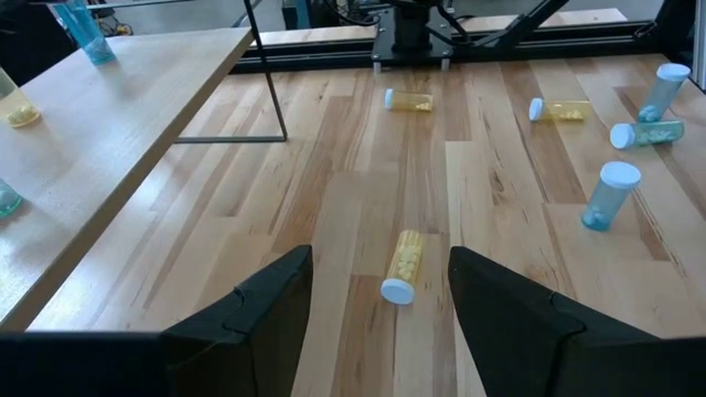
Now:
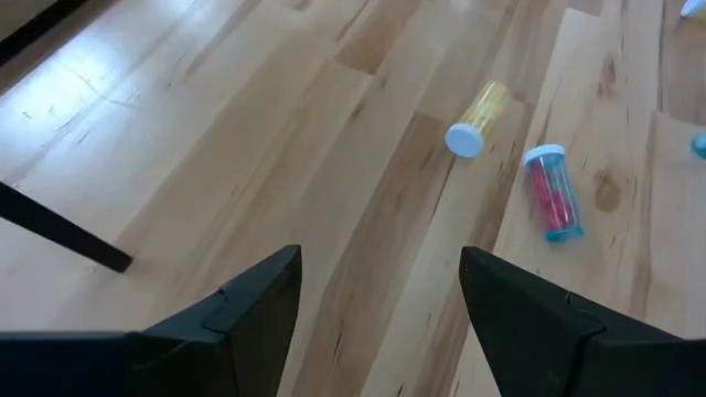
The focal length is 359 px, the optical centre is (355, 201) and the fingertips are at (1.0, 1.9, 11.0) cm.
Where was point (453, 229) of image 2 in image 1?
[416, 382]
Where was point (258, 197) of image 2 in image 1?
out of view
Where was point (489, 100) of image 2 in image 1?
[408, 246]
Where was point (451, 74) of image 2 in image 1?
[372, 230]
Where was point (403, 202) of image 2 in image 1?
[363, 370]
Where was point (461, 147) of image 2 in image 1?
[397, 298]
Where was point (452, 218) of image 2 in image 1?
[412, 370]
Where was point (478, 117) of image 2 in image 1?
[404, 262]
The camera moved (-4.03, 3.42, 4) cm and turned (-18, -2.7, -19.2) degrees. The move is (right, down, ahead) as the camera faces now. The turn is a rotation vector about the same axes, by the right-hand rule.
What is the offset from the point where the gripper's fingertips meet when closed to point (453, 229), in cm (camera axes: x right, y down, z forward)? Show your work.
Same point in image 1: (416, 382)
Lens distortion: small
With the camera's turn undone = (416, 382) rotated by (18, 2.7, 19.2) degrees = (387, 270)
Parallax in x = 387 - 453 = -66 px
Pixels from centre = 387 - 355 = 32 px
Depth = (focal length · move right - pixels from centre · move ahead) / parallax = (359 · (-4.03) - 32 · 4) / (-66) = (-1446.77 - 128) / (-66) = -1574.77 / (-66) = 23.9 cm
Right of the camera = (x - centre x) · depth / focal length = (453 - 355) · 23.9 / 359 = 6.5 cm
Down from the camera = (y - centre y) · depth / focal length = (229 - 201) · 23.9 / 359 = 1.9 cm
From the fingertips = (right, down, depth) - fingertips = (6.5, 1.9, 23.9) - (1.0, 1.9, 11.0) = (5.5, 0.0, 12.9) cm
Between the fingers? no
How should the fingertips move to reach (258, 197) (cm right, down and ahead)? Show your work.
Same point in image 1: out of view, so can't triangulate
Depth ≈ 24.1 cm
Right of the camera = (x - centre x) · depth / focal length = (258 - 355) · 24.1 / 359 = -6.5 cm
Down from the camera = (y - centre y) · depth / focal length = (197 - 201) · 24.1 / 359 = -0.3 cm
From the fingertips = (right, down, depth) - fingertips = (-6.5, -0.3, 24.1) - (1.0, 1.9, 11.0) = (-7.5, -2.2, 13.1) cm
Between the fingers? no
